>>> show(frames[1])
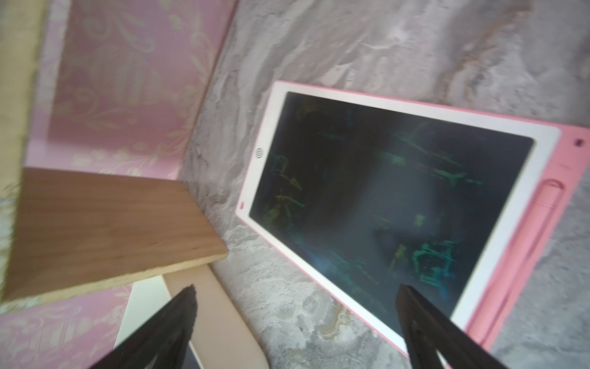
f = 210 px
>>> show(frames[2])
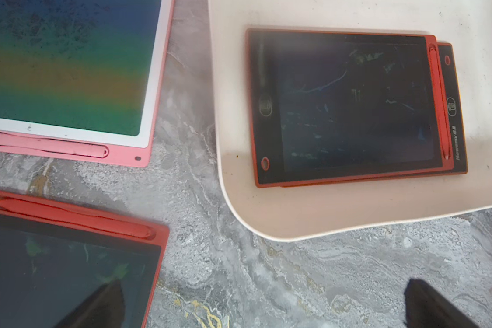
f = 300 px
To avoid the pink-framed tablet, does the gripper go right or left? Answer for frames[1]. left
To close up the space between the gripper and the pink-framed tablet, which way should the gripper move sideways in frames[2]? left
